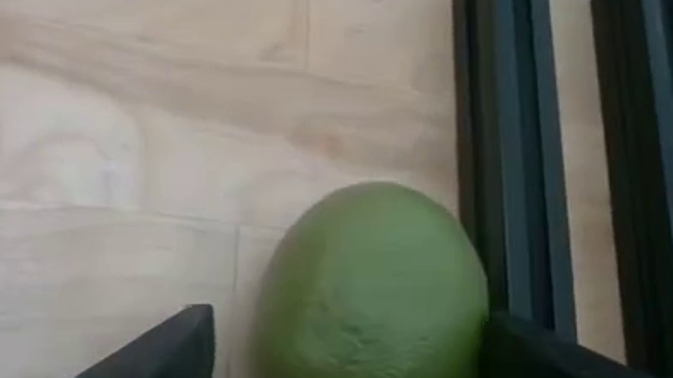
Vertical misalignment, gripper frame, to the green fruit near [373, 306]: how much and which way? 0.3 inches up
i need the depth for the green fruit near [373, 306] 4.0 inches
